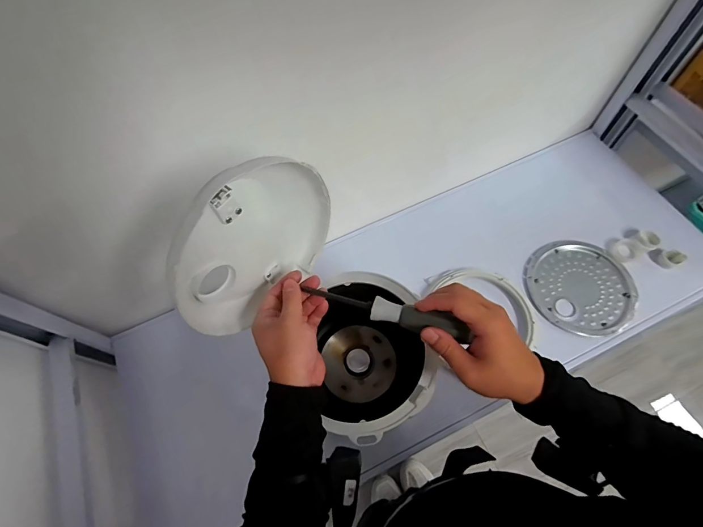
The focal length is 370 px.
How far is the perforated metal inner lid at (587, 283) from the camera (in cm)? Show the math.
Edges: (524, 288), (636, 288)
Real span ≈ 20.3 cm
Apparent span = 636 − 524 = 112 px
Distance = focal length × real span ÷ apparent span = 370 × 20.3 ÷ 112 = 67.1 cm
